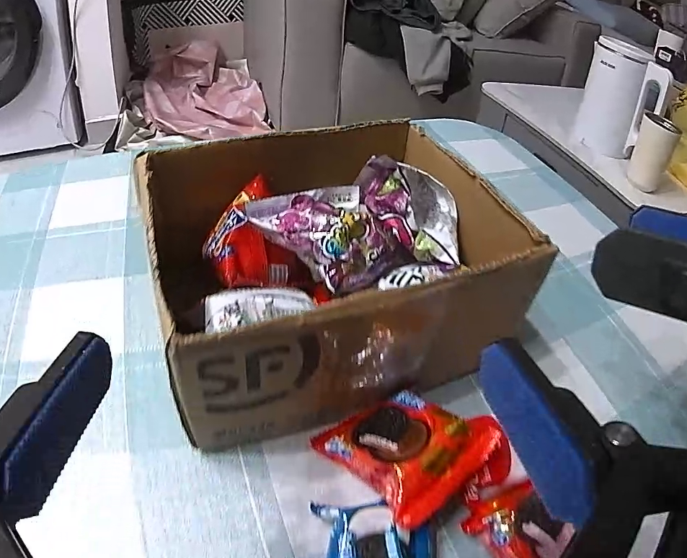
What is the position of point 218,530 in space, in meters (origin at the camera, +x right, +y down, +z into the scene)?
(-0.071, 0.159, 0.236)

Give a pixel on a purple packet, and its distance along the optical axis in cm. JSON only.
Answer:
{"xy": [344, 240], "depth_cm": 29.8}

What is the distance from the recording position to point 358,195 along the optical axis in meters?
0.32

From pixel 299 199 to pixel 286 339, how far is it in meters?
0.14

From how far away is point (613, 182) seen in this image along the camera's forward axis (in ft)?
2.74

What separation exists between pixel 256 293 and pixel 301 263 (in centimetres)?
6.3

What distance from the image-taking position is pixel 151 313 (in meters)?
0.35

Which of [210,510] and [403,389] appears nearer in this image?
[210,510]

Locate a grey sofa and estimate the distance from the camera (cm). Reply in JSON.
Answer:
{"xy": [520, 62], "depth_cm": 174.7}

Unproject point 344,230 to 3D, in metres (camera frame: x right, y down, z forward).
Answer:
(0.001, -0.033, 0.300)

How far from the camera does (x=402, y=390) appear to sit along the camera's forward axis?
30.2 centimetres

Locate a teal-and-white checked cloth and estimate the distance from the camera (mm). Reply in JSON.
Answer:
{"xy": [19, 247], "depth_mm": 379}

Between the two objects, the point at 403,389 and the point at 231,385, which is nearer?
the point at 231,385

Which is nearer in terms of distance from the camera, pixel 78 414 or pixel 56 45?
pixel 78 414

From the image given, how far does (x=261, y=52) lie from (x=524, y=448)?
6.178ft

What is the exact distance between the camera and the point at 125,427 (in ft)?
0.90

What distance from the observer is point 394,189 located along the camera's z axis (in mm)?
321

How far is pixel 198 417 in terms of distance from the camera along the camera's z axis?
0.23 m

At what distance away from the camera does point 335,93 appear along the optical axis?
1.46 meters

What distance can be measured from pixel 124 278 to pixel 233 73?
193.8cm
